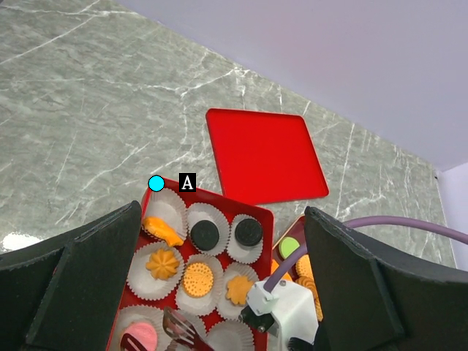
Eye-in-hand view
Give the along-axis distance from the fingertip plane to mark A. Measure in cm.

17.1 cm.

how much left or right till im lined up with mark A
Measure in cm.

10.6 cm left.

